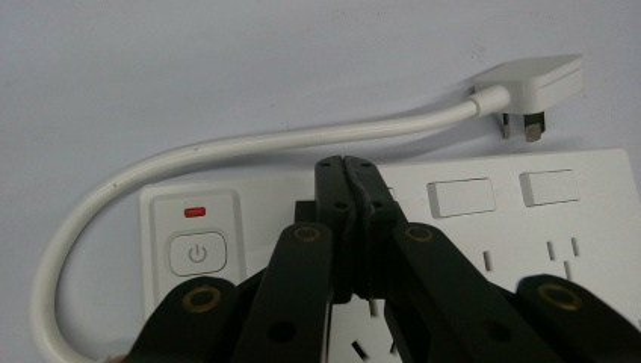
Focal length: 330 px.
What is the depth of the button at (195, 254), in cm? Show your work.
True size ≈ 1.8 cm
Opposite edges: (170, 254), (226, 254)
Size in the image = 226 - 170 = 56 px
Distance = focal length × true size / size in the image = 330 × 1.8 / 56 = 10.6 cm
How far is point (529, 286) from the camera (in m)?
0.06
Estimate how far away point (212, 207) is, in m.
0.11
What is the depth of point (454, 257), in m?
0.07
